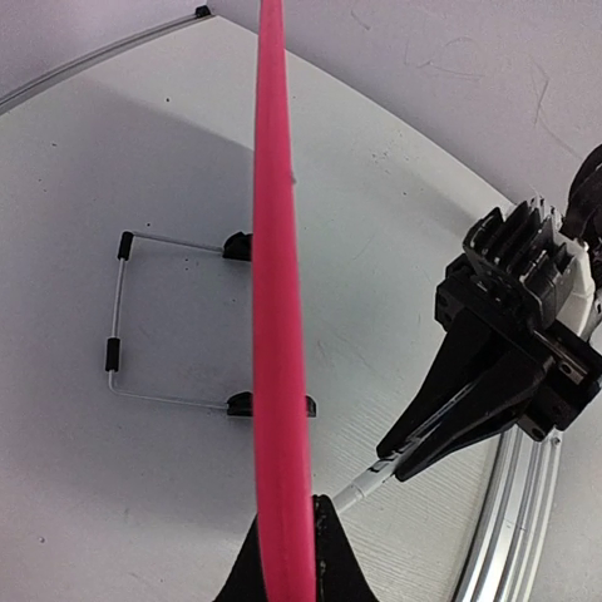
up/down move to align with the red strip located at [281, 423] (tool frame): Up 2 inches
